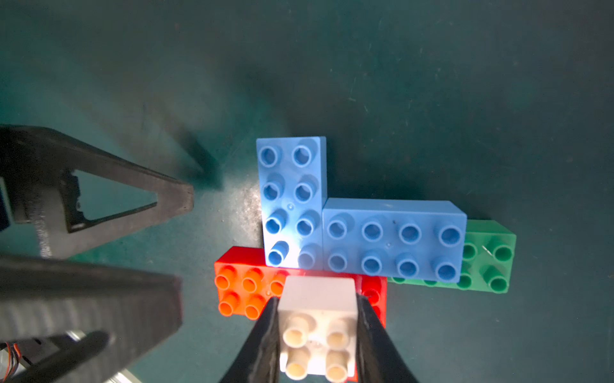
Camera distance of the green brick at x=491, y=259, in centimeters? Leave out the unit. 10.7
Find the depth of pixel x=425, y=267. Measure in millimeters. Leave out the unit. 103
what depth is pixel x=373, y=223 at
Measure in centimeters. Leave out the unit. 10.1
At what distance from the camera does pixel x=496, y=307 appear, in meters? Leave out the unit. 0.141
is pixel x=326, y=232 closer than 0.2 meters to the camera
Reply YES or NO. YES
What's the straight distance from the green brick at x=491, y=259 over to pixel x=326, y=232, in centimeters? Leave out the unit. 8.3
